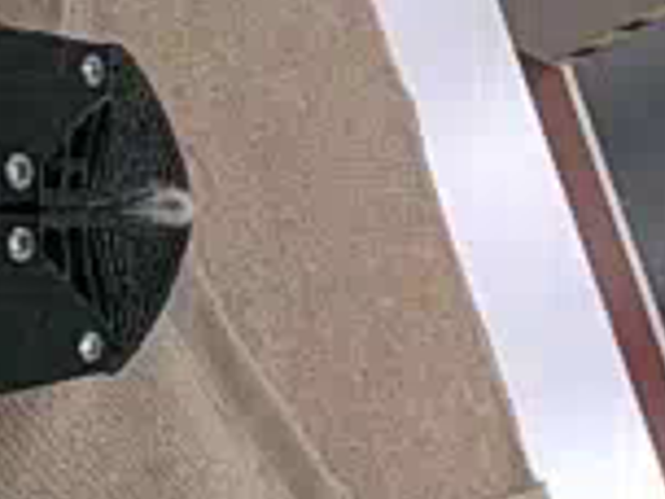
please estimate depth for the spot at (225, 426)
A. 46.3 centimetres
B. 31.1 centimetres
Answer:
B
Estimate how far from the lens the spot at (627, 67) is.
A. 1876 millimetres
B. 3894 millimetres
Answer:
B
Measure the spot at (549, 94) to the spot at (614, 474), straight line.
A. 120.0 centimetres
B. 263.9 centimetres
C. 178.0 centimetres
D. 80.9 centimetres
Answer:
B
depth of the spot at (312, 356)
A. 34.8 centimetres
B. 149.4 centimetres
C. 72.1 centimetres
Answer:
A
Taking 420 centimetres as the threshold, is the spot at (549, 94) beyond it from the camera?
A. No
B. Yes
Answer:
A
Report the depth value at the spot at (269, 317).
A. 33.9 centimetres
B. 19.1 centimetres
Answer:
A
